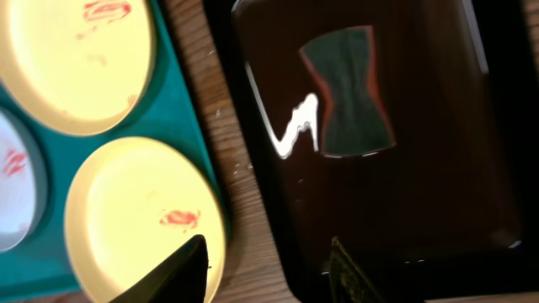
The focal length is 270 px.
Is the plate seen at x=143, y=204 past the 6 inches mark from the gripper's fingertips when measured in a straight line? (Y/N)
Y

If the gripper stays put, does the tray seen at x=36, y=273 need to shift left to align with it? (Y/N)
N

in the picture, is the plate seen at x=143, y=204 down or up relative to the tray seen at x=36, y=273?
up

